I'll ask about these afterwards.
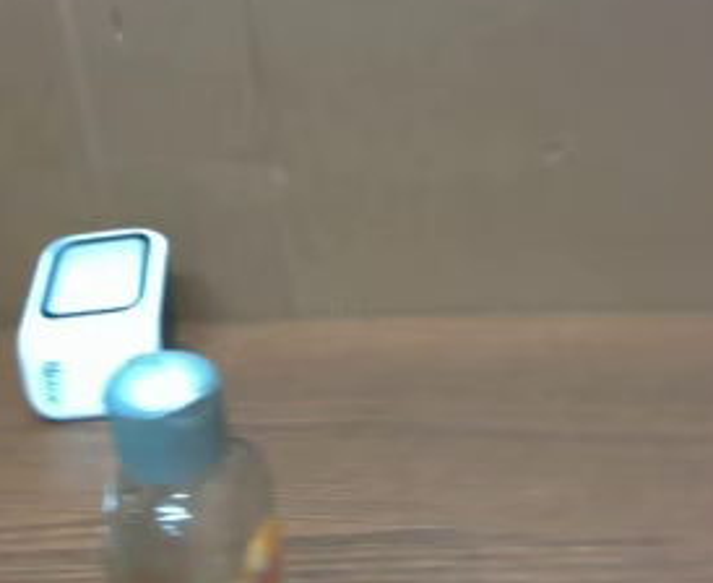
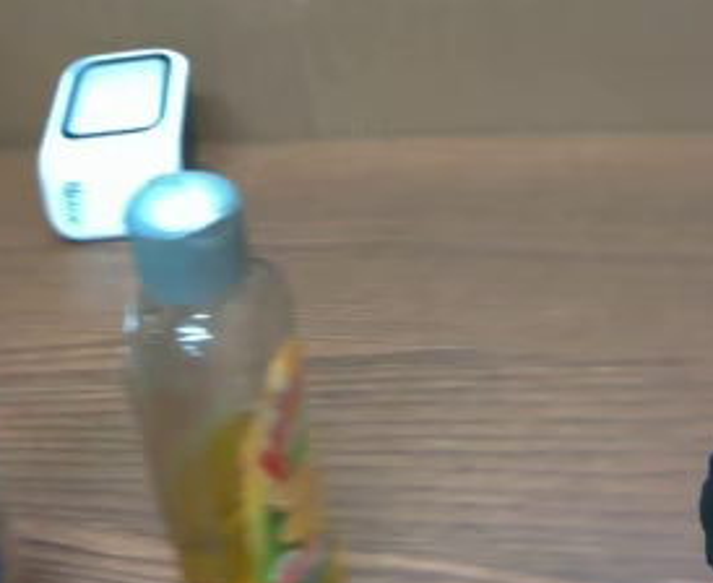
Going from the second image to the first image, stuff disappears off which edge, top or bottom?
bottom
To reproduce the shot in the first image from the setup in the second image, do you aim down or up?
up
